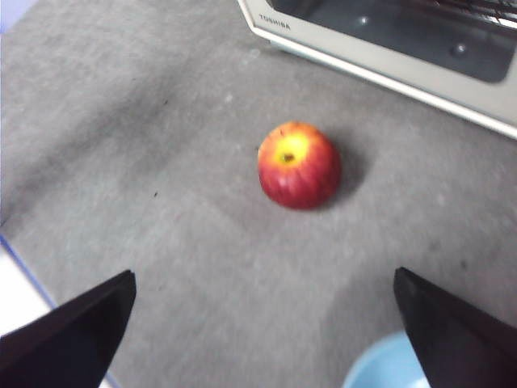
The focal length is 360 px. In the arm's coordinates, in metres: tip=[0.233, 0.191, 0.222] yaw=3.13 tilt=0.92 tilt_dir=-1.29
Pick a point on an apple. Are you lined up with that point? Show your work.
Apple: at (299, 161)
Spot straight below the gripper: (351, 343)
Offset right in the picture ≈ -0.017 m
Offset up in the picture ≈ 0.129 m
Picture right, in the arm's axes = (cos(yaw), sin(yaw)) = (cos(3.13), sin(3.13)) = (-1.000, 0.012)
Picture up, in the arm's axes = (-sin(yaw), cos(yaw)) = (-0.012, -1.000)
Move = offset right · picture right + offset up · picture up = -0.017 · (-1.000, 0.012) + 0.129 · (-0.012, -1.000) = (0.015, -0.129) m
Target = tip + move = (0.233, 0.191) + (0.015, -0.129) = (0.248, 0.062) m
Distance to move = √(0.015² + (-0.129)²) = 0.130 m
Lined up (within 0.02 m)? 0.130 ≥ 0.02, so no
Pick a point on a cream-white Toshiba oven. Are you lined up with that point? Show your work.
Cream-white Toshiba oven: at (444, 52)
Spot straight below the gripper: (351, 343)
Offset right in the picture ≈ 0.098 m
Offset up in the picture ≈ 0.185 m
Picture right, in the arm's axes = (cos(yaw), sin(yaw)) = (cos(3.13), sin(3.13)) = (-1.000, 0.012)
Picture up, in the arm's axes = (-sin(yaw), cos(yaw)) = (-0.012, -1.000)
Move = offset right · picture right + offset up · picture up = 0.098 · (-1.000, 0.012) + 0.185 · (-0.012, -1.000) = (-0.100, -0.184) m
Target = tip + move = (0.233, 0.191) + (-0.100, -0.184) = (0.133, 0.007) m
Distance to move = √((-0.100)² + (-0.184)²) = 0.209 m
Lined up (within 0.02 m)? 0.209 ≥ 0.02, so no
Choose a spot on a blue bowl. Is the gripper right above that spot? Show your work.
Blue bowl: at (388, 365)
Spot straight below the gripper: (351, 343)
Offset right in the picture ≈ 0.027 m
Offset up in the picture ≈ -0.017 m
Picture right, in the arm's axes = (cos(yaw), sin(yaw)) = (cos(3.13), sin(3.13)) = (-1.000, 0.012)
Picture up, in the arm's axes = (-sin(yaw), cos(yaw)) = (-0.012, -1.000)
Move = offset right · picture right + offset up · picture up = 0.027 · (-1.000, 0.012) + (-0.017) · (-0.012, -1.000) = (-0.027, 0.017) m
Target = tip + move = (0.233, 0.191) + (-0.027, 0.017) = (0.206, 0.208) m
Distance to move = √((-0.027)² + 0.017²) = 0.032 m
Lined up (within 0.02 m)? 0.032 ≥ 0.02, so no
